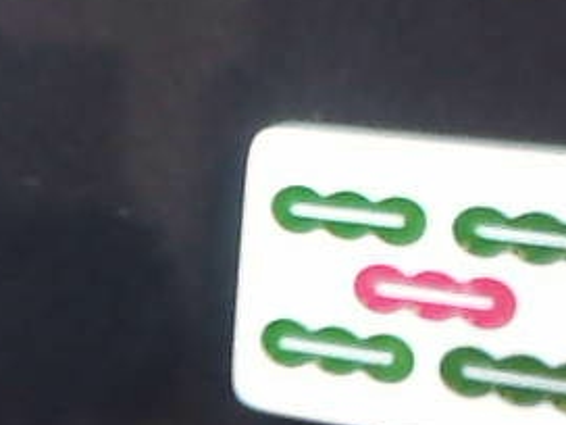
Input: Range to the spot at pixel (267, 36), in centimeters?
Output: 12.5 centimeters
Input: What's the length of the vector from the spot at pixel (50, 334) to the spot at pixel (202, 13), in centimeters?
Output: 5.1 centimeters
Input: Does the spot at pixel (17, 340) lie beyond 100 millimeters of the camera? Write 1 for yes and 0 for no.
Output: 1
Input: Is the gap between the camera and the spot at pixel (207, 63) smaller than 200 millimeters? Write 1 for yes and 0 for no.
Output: 1
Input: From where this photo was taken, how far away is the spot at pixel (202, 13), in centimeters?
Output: 12.6 centimeters
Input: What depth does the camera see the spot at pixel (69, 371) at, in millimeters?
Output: 138 millimeters
